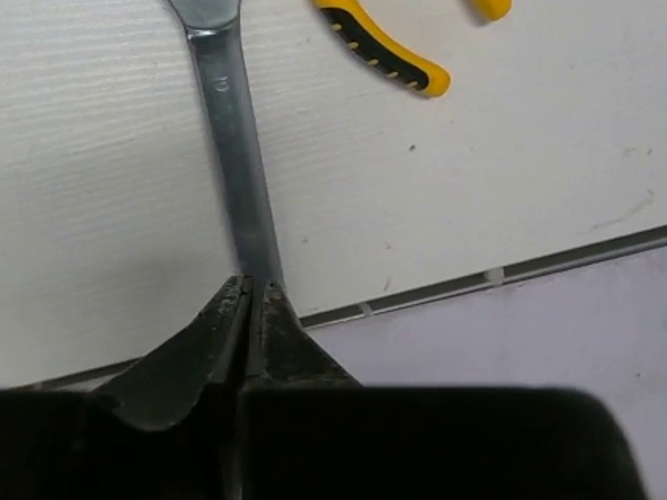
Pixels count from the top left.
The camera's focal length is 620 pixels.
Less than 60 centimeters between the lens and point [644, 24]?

yes

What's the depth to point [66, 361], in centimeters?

25.3 centimeters

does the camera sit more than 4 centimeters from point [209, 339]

yes

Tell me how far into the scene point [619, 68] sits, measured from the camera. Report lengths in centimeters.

28.1 centimeters

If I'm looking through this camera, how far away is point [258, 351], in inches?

3.8 inches

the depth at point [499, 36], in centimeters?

25.7 centimeters

